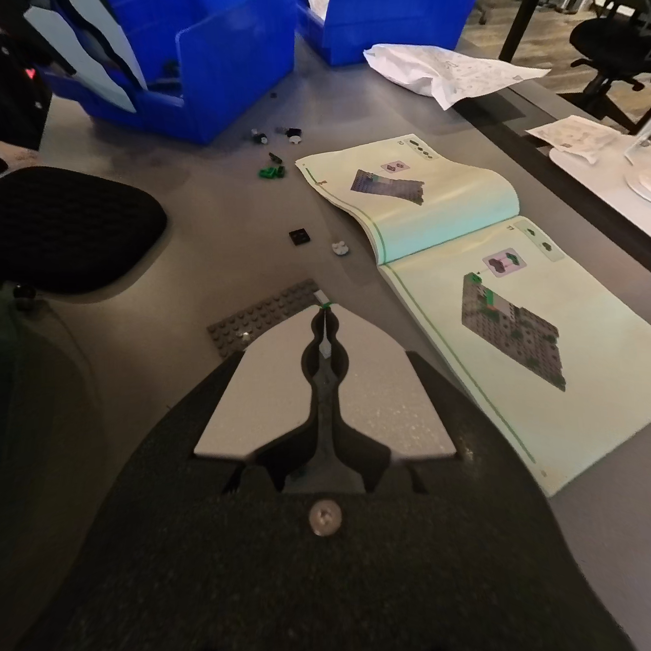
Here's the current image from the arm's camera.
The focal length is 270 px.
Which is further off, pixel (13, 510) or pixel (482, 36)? pixel (482, 36)
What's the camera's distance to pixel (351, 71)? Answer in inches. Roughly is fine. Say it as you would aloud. nineteen inches
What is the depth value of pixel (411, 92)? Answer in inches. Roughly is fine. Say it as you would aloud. seventeen inches
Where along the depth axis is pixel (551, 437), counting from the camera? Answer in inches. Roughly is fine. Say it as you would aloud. seven inches
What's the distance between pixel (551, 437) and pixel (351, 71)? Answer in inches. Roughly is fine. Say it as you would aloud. twenty-four inches
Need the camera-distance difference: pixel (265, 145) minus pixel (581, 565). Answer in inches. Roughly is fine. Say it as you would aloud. eight inches
